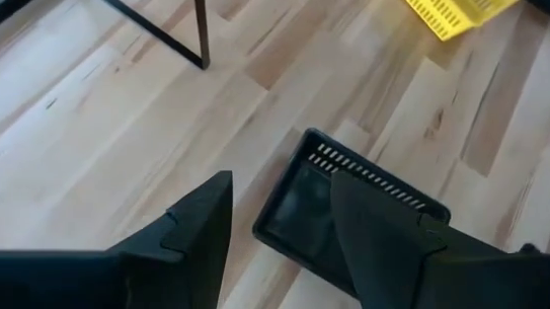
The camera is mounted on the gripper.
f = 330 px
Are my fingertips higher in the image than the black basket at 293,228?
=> Yes.
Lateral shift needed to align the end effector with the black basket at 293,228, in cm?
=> 2.4 cm right.
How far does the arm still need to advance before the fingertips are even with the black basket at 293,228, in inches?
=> Something like 7.0 in.
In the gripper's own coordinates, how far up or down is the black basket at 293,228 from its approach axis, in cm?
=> The gripper should go 14.8 cm down.
